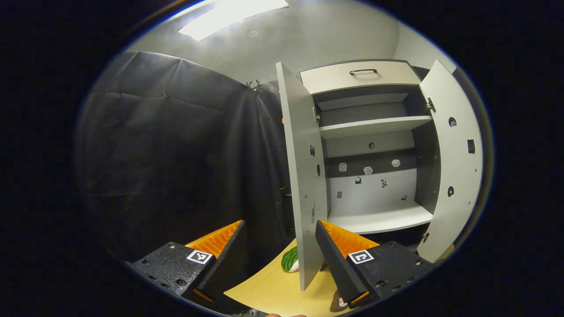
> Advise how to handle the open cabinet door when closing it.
Push it gently on its hinge, keeping the gripper clear
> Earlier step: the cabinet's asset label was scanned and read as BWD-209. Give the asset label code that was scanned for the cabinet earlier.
BWD-209
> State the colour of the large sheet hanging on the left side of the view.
Black
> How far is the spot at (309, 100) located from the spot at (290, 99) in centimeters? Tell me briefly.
Best guess: 18.2 cm.
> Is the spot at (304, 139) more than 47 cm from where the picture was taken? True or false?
false
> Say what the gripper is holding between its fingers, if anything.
Nothing visible; the fingers are apart
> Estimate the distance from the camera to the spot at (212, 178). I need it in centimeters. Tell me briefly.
Estimated at 56.4 cm.
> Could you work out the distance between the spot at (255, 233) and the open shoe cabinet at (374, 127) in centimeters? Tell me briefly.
82.8 cm
